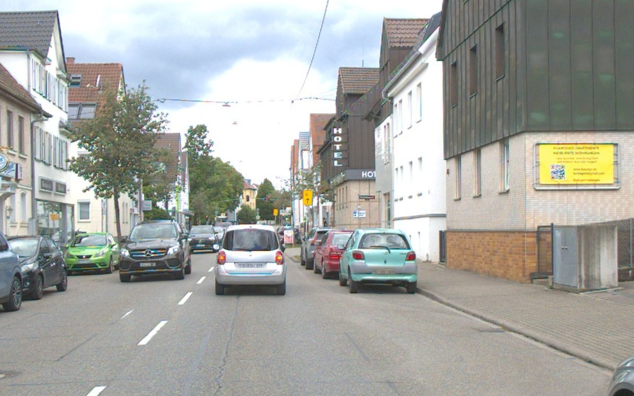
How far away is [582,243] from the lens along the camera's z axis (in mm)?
17564

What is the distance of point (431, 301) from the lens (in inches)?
739

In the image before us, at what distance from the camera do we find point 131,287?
23.4 metres

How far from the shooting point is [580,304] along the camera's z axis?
16.0m

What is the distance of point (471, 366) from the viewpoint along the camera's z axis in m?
9.92

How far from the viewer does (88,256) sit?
29.7 meters

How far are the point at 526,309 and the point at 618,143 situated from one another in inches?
272

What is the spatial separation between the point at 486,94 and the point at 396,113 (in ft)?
51.4

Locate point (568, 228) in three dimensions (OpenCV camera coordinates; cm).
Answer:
(531, 62, 1829)

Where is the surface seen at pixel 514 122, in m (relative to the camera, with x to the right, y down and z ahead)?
(4.88, -1.79, 21.37)

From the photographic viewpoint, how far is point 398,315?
51.5ft

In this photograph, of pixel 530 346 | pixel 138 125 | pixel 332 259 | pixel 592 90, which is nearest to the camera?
pixel 530 346

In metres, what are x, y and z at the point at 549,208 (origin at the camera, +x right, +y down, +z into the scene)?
(5.59, 0.24, 20.73)

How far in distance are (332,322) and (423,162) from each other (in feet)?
63.9

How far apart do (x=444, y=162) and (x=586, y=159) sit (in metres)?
11.0

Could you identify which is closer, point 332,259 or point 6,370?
point 6,370

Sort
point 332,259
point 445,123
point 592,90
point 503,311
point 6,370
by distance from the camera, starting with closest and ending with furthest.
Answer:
point 6,370 → point 503,311 → point 592,90 → point 332,259 → point 445,123

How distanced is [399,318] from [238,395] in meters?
7.59

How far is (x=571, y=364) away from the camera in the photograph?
10185mm

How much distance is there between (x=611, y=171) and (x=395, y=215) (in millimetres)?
18802

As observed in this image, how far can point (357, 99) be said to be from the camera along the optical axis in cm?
5938

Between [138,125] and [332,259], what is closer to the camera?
[332,259]

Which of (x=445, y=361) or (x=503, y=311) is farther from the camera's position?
(x=503, y=311)
